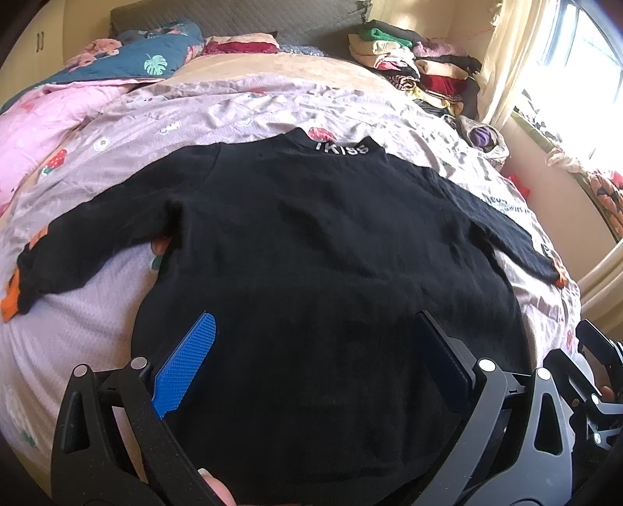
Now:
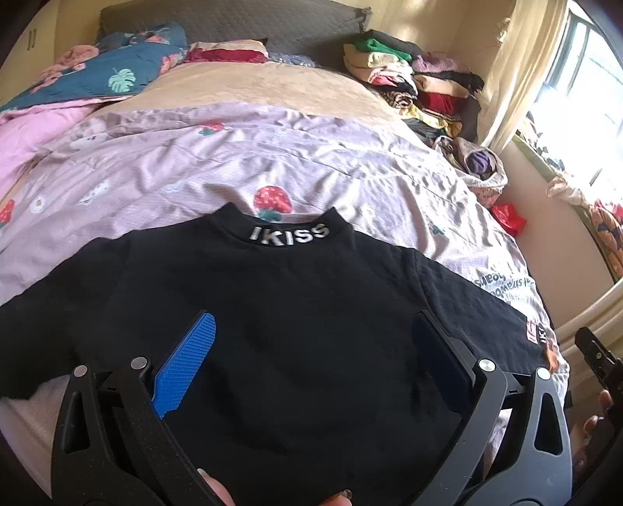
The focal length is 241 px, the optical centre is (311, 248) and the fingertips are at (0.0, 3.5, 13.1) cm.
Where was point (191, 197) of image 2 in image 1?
[259, 130]
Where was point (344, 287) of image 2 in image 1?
[386, 179]
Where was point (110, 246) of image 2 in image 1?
[201, 150]
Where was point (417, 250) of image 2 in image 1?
[433, 169]
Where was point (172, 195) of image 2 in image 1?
[243, 129]
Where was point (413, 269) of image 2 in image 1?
[432, 178]
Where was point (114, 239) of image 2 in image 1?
[204, 146]
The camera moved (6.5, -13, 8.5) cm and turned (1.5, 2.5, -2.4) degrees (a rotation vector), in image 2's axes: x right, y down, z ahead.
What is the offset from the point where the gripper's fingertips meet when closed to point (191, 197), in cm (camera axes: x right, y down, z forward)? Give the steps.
In image 1: (259, 130)
Lens distortion: too large to triangulate
Depth by eye ≈ 29.1 cm
Right of the camera ≈ -16.1 cm
Down from the camera ≈ -6.8 cm
From the fingertips = (right, down, depth) − fingertips = (-16.1, -6.8, 29.1) − (0.0, 3.5, 13.1) = (-16.1, -10.3, 16.0) cm
Between the fingers? no
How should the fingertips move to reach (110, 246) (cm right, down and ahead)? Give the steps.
In image 1: (201, 150)
Lens distortion: too large to triangulate
Depth by eye ≈ 19.5 cm
Right of the camera ≈ -22.0 cm
Down from the camera ≈ -0.1 cm
From the fingertips = (right, down, depth) − fingertips = (-22.0, -0.1, 19.5) − (0.0, 3.5, 13.1) = (-22.0, -3.6, 6.4) cm
Between the fingers? no
